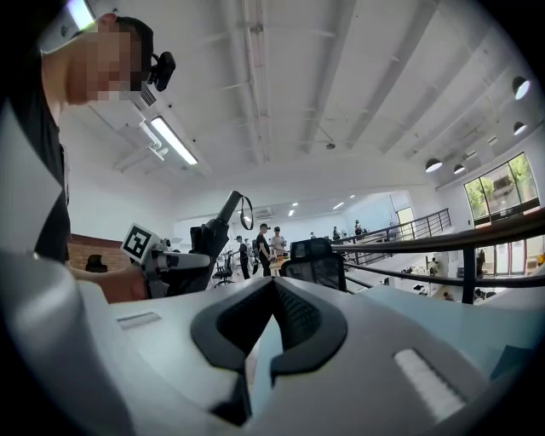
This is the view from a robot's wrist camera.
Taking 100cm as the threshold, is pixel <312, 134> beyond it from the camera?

Yes.

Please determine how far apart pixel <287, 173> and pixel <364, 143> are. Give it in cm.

256.8cm.

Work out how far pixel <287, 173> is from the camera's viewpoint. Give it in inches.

131.3in.

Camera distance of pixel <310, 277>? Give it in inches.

36.8in.

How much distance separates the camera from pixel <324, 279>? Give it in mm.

920mm.

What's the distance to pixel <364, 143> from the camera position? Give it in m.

3.070m.

